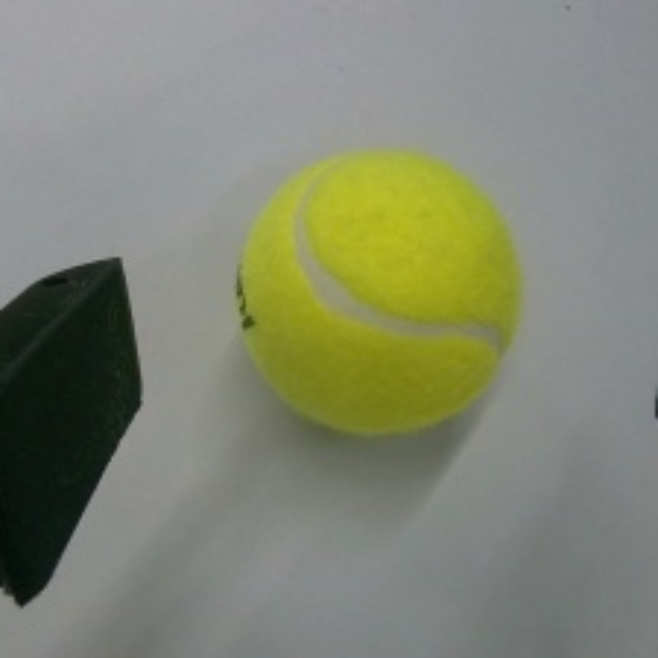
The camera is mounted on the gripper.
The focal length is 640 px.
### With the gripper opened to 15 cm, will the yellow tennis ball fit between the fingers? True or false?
True.

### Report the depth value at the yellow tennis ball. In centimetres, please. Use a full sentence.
In this image, the depth of the yellow tennis ball is roughly 12.3 cm.

